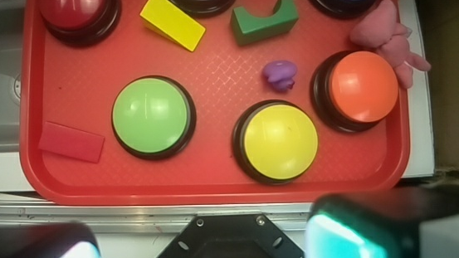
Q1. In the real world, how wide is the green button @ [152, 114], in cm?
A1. 7.9cm

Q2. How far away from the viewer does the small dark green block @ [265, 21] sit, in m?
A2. 0.264m

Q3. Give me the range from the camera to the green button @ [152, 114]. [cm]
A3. 25.5cm

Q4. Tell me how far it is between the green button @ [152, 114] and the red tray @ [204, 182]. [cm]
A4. 9.0cm

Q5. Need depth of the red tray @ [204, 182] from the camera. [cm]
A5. 28.8cm

